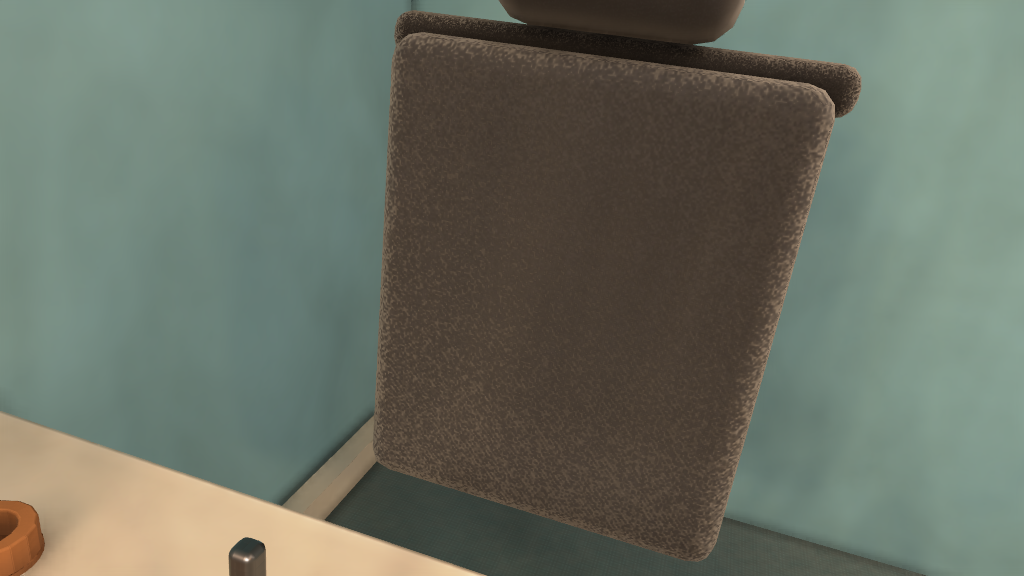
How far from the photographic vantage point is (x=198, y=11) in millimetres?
1148

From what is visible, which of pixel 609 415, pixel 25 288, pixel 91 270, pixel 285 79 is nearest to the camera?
pixel 609 415

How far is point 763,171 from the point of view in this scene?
62.3cm

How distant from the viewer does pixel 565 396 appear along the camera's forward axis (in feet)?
2.490

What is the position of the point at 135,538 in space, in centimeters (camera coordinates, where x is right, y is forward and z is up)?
(-40.5, 73.6, -26.9)

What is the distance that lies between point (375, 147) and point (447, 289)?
3.855 feet

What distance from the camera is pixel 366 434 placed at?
205.9cm

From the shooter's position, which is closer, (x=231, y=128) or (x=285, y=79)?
(x=231, y=128)

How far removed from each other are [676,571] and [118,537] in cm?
146.3

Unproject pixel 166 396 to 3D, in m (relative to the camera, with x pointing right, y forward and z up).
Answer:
(-0.643, 1.274, -0.202)

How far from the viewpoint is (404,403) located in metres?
0.830

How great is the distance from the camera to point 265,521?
0.782 meters

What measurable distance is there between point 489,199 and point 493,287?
0.317 feet

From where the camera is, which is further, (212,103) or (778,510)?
(778,510)

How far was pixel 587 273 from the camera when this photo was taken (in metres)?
0.706

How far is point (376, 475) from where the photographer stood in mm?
2042

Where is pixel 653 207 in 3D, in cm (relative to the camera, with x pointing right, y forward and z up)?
(13.7, 66.3, 7.8)

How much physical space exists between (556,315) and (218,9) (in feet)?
2.906

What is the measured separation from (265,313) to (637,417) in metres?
1.038

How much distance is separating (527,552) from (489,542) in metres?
0.105

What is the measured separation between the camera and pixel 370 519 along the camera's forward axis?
1865mm

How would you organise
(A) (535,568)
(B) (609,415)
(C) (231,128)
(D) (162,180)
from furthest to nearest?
(A) (535,568), (C) (231,128), (D) (162,180), (B) (609,415)

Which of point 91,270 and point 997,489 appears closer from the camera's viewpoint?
point 91,270
